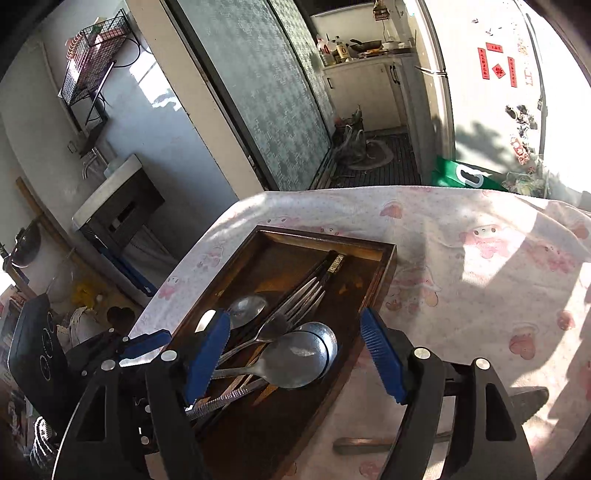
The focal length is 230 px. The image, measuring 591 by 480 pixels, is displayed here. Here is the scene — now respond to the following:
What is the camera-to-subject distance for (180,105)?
1.528 feet

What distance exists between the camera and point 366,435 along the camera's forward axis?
11.1 cm

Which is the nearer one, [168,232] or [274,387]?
[274,387]

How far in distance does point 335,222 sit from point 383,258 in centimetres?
10.5

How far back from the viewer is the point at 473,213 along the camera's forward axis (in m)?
0.198

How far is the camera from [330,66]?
1.393 meters

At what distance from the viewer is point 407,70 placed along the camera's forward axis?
656 mm

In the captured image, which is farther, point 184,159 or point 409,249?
point 184,159

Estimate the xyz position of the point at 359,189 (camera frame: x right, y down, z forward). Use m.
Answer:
(0.091, -0.083, 0.303)

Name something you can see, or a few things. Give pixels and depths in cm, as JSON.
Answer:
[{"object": "fork", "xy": [274, 326], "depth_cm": 17.4}]

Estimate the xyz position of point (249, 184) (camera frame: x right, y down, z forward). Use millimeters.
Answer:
(-152, -218, 736)

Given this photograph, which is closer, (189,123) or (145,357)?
(145,357)

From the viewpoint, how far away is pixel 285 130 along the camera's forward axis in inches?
40.03

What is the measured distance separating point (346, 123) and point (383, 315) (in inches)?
65.90

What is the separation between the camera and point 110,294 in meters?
0.866

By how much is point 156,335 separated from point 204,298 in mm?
72

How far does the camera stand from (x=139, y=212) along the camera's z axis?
29.16 inches

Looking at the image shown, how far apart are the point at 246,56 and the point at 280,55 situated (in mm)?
390
